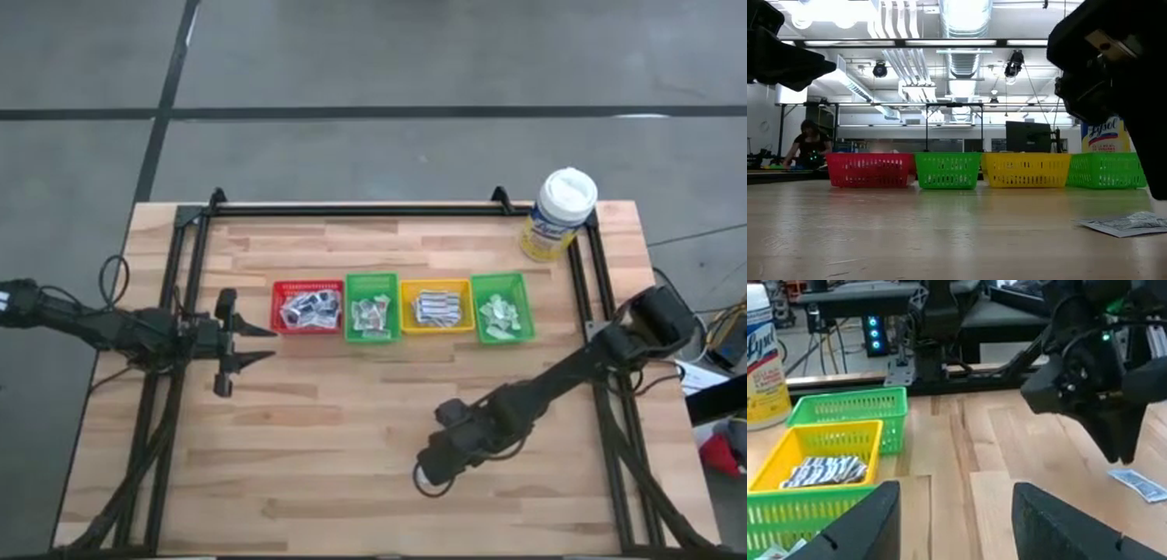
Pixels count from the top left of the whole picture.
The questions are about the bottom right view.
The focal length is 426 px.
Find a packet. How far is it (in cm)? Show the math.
Pixel: (1141, 484)
Edge pixels: (1111, 468), (1165, 500)
Apparent size = √((1165 − 1111)² + (500 − 468)²) = 63 px
Real size ≈ 7.3 cm
Depth = focal length × real size ÷ apparent size = 426 × 7.3 ÷ 63 = 49.4 cm
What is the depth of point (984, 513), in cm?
45.2
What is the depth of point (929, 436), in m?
0.645
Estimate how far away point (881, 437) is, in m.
0.542
